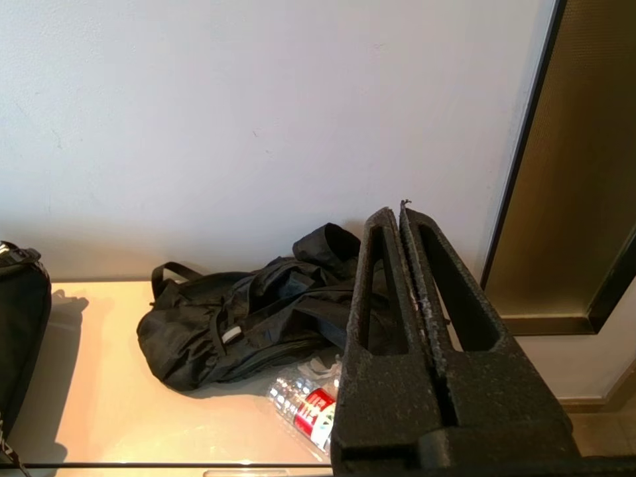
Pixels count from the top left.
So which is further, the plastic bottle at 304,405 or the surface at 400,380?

plastic bottle at 304,405

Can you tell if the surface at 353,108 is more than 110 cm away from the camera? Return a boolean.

False

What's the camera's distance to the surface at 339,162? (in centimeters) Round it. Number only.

64

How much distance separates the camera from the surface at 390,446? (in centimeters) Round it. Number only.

7

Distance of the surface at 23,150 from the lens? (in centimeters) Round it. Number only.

66

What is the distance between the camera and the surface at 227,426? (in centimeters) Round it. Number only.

65

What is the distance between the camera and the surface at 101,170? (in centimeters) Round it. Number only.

68

